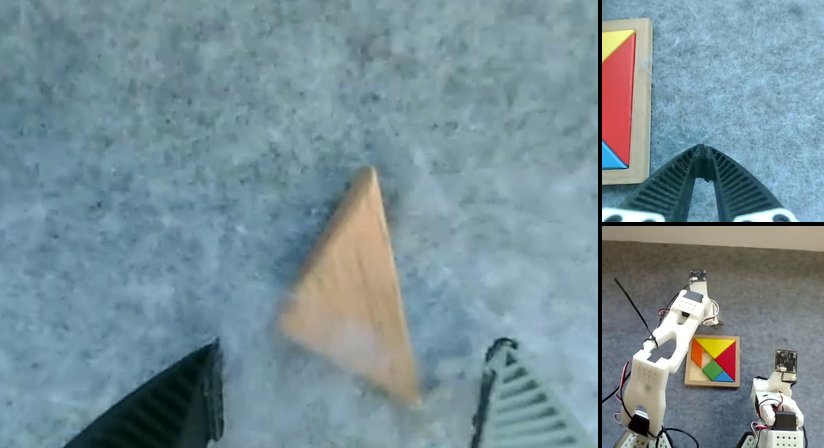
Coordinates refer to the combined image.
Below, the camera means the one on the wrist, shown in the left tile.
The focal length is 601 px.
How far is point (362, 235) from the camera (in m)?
0.109
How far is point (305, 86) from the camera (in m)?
0.108
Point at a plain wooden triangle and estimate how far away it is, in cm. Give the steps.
Pixel: (351, 298)
Endpoints: (280, 308), (399, 285)
Span in pixels = sqrt((399 - 280)^2 + (308 - 285)^2) = 121 px
Actual span: about 2.3 cm
Distance = focal length * actual span / span in pixels = 601 * 2.3 / 121 = 11.4 cm
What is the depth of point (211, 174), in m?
0.111
